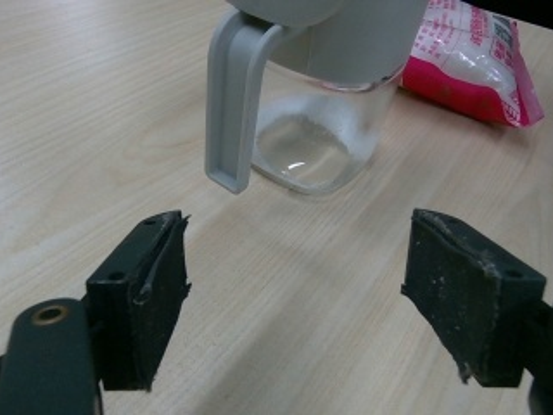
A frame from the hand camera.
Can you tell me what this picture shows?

A robot gripper's two dark jaws are open over a light wood-grain surface, facing a clear container with a grey top and handle, with a pink and white packet behind it.

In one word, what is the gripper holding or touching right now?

Nothing

Between the packet near [474, 52] and point [194, 391], what's closest to the camera?

Point [194, 391]

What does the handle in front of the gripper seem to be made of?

It seems to be made of grey plastic.

